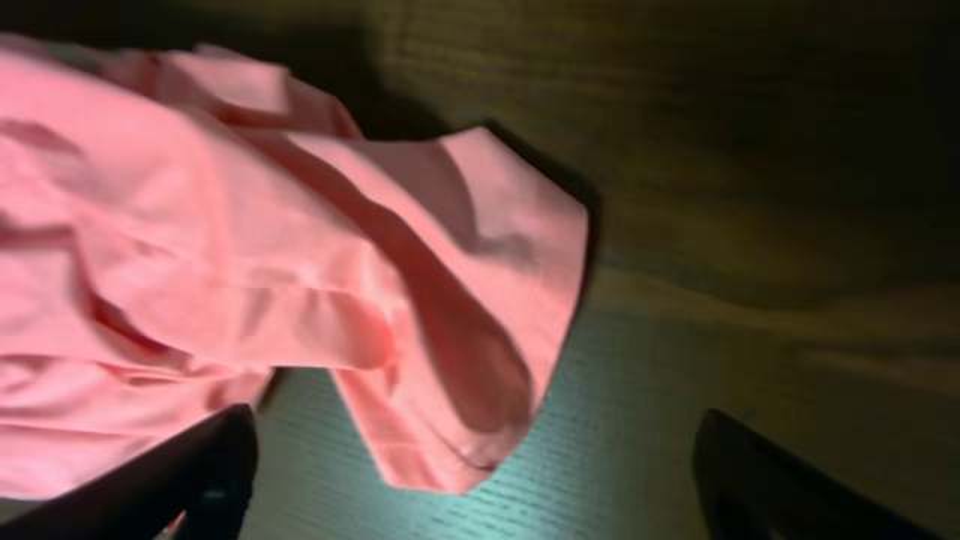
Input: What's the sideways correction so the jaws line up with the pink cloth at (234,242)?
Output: left 0.080 m
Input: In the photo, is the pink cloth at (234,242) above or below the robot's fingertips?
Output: above
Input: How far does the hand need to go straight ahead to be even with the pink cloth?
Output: approx. 0.076 m
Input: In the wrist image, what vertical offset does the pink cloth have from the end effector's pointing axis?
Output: up 0.013 m
